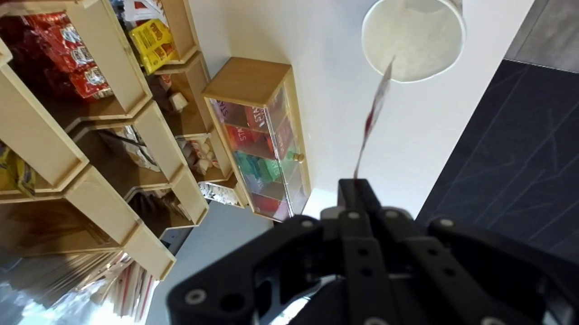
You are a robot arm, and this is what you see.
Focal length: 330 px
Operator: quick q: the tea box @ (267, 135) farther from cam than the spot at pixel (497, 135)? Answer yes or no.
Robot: No
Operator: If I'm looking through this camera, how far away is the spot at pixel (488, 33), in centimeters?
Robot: Approximately 36.4 centimeters
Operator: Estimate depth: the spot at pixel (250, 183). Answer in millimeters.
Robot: Approximately 626 millimeters
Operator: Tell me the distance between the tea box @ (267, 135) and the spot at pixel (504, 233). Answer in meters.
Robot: Approximately 1.857 meters
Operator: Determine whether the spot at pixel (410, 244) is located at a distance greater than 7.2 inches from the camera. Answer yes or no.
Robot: No
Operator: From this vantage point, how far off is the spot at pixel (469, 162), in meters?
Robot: Approximately 1.572 meters
